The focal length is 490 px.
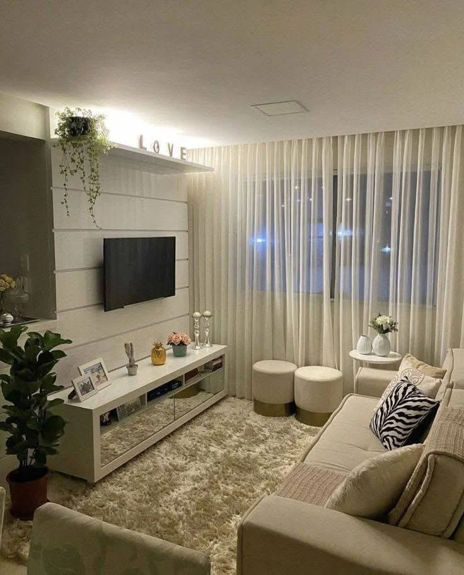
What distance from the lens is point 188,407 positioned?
4.46m

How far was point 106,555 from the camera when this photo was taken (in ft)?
4.05

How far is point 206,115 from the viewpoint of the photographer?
146 inches

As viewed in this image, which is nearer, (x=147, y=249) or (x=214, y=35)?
(x=214, y=35)

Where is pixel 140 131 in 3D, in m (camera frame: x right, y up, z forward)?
(-0.79, 1.34, 4.22)

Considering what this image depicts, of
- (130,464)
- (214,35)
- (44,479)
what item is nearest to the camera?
(214,35)

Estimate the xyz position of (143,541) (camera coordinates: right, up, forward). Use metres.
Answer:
(-0.22, -0.62, 1.21)

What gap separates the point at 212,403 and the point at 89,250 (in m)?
1.97

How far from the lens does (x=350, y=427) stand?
3.25 meters

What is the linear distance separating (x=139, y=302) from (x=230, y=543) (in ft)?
7.42

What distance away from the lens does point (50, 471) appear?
3.53 meters

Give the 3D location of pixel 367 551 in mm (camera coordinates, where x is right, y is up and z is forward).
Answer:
(471, -919, 1713)

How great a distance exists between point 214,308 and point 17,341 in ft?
8.09

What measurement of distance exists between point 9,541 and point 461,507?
2.40 metres

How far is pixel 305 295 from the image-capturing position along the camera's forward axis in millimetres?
4816

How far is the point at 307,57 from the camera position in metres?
2.47

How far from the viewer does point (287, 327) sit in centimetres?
492

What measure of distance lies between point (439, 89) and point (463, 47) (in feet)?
2.28

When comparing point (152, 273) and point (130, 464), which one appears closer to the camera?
point (130, 464)

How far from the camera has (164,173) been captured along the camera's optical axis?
4.77m

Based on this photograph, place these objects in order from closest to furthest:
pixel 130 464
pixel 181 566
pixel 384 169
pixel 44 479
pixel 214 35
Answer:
pixel 181 566, pixel 214 35, pixel 44 479, pixel 130 464, pixel 384 169

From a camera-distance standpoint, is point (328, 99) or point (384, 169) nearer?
point (328, 99)

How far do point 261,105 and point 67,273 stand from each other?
6.15ft
